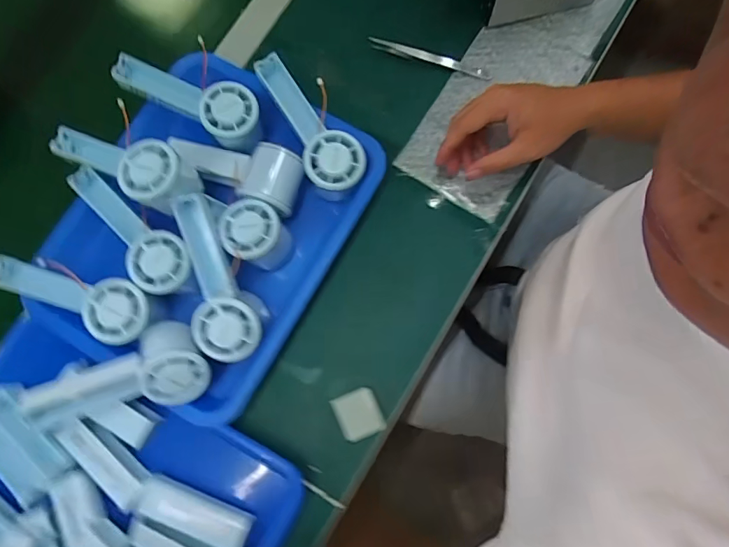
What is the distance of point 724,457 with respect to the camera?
0.17m

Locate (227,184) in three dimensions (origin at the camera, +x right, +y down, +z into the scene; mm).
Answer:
(-146, -94, 479)

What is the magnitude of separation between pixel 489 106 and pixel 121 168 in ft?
1.13

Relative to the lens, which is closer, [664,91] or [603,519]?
[603,519]

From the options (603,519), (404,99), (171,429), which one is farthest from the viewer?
(404,99)

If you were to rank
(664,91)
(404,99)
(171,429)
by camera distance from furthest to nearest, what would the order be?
(404,99) → (171,429) → (664,91)

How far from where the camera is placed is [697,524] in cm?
16.5

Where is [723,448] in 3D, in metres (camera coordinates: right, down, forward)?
(0.138, 0.068, 0.174)

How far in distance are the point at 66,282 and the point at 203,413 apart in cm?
18.4

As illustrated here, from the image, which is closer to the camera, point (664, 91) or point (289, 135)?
point (664, 91)

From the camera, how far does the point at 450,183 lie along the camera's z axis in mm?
488

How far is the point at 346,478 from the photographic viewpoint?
441mm

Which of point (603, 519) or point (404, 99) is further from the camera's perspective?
point (404, 99)

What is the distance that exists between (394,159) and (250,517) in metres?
0.38

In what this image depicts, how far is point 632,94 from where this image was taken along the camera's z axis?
406mm

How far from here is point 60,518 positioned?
417 millimetres

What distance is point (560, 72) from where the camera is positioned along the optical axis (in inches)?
19.84

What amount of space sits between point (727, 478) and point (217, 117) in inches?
18.04

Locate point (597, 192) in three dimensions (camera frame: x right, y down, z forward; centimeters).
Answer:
(32.2, -11.2, 62.5)

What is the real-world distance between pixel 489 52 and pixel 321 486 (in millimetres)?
495

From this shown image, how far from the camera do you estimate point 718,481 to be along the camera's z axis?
169mm

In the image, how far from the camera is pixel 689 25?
0.93 meters

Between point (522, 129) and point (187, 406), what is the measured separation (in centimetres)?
40.1
